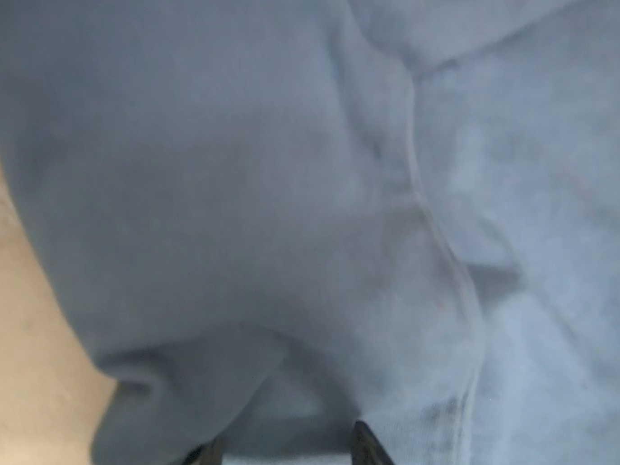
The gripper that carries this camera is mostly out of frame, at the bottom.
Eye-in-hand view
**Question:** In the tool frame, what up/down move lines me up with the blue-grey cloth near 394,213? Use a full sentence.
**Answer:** The up/down offset of the blue-grey cloth near 394,213 from the tool axis, in the gripper's frame, is 6cm up.

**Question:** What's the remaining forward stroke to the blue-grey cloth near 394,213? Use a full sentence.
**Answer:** Projected onto the approach axis, the distance from the fingertips to the blue-grey cloth near 394,213 comes to 2cm.

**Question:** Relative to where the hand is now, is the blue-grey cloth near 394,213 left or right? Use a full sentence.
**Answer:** For alignment with the blue-grey cloth near 394,213, the direction of travel is right.

